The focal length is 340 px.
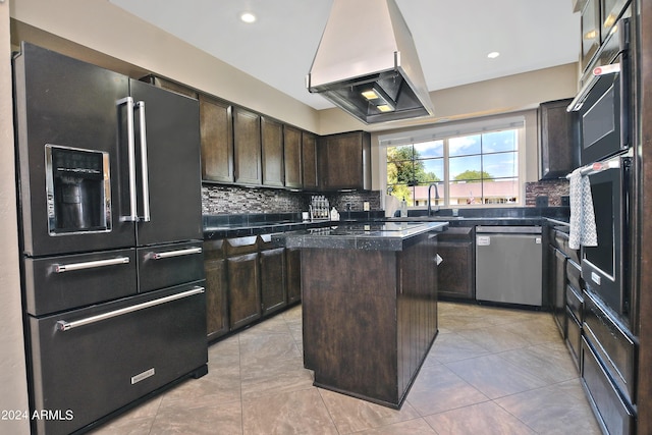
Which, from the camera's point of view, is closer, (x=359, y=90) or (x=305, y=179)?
(x=359, y=90)

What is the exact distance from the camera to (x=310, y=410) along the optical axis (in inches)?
72.0

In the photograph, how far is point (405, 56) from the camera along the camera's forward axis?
80.0 inches

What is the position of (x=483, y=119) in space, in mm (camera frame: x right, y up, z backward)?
(1973, 1226, -4234)

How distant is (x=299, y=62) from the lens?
3.37 m

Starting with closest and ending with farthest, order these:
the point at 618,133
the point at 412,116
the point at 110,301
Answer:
the point at 618,133 → the point at 110,301 → the point at 412,116

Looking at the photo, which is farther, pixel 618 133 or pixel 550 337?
pixel 550 337

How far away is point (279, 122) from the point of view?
4.18 meters

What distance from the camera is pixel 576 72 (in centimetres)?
351

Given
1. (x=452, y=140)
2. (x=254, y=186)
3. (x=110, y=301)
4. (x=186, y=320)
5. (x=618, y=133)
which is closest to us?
(x=618, y=133)

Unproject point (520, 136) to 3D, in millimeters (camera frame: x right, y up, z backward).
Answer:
(2350, 987, -4090)

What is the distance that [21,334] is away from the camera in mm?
1507

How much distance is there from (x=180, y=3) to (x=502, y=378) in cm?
329

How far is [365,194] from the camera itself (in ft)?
16.8

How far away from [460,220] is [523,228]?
60cm

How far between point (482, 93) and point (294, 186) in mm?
2529

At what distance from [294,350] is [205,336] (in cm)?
70

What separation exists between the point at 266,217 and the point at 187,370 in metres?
2.28

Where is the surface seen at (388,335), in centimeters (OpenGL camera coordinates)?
(33, -63, -180)

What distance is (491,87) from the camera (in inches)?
154

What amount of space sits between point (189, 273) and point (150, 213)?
472 mm

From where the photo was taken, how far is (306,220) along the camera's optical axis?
4.88 m

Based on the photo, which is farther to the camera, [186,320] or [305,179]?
[305,179]
